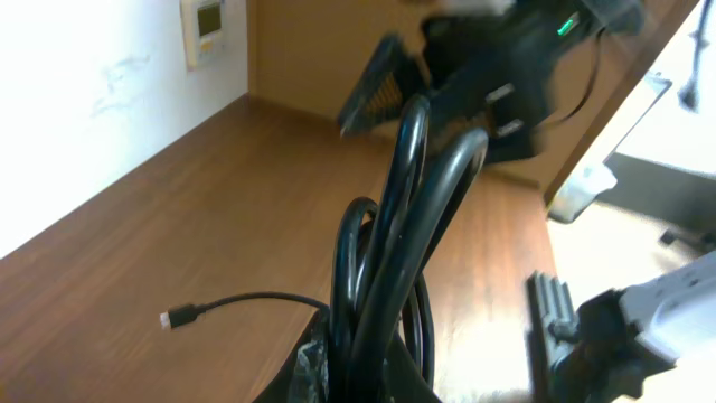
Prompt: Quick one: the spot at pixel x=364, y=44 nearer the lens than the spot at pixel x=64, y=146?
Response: No

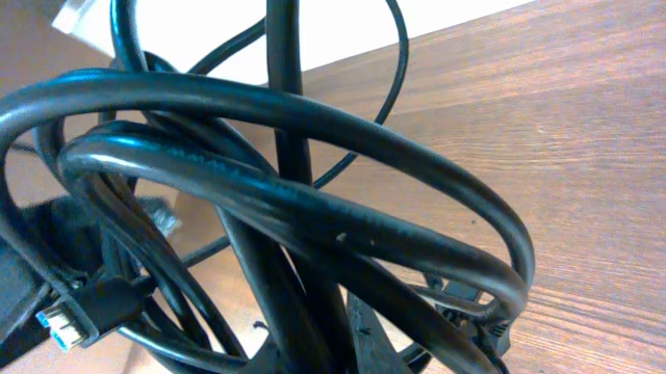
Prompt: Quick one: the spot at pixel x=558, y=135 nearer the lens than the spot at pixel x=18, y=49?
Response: Yes

